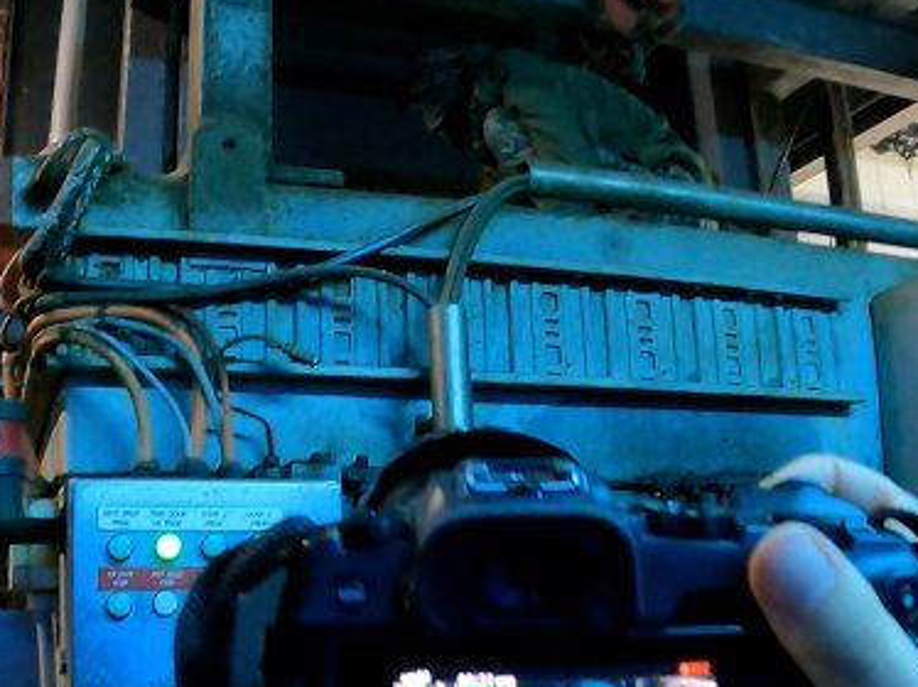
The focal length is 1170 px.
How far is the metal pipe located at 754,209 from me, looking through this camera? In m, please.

It's about 2.29 metres away.

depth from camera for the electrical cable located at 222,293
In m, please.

I'd estimate 1.94 metres.

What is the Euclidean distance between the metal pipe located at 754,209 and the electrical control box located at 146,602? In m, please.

The distance is about 1.40 metres.

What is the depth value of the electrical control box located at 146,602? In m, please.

Roughly 1.71 metres.

